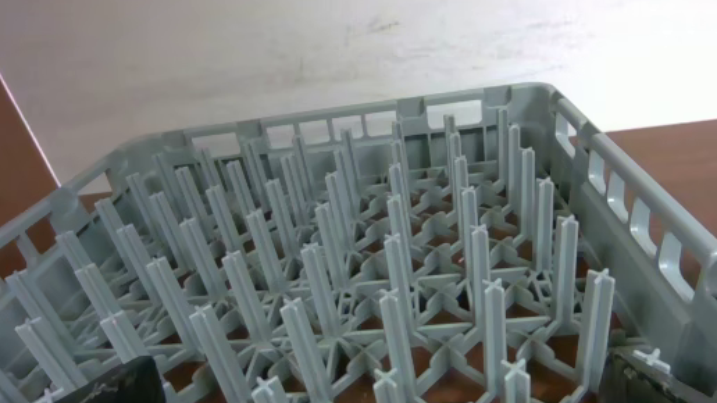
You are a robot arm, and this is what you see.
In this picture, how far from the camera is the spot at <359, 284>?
36.7 cm
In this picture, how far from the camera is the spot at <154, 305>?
39.3 cm
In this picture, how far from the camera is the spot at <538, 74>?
55.7 cm
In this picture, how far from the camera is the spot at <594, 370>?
24.5 cm
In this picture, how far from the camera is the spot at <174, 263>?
46.0 cm
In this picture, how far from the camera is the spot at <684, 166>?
47.0 cm
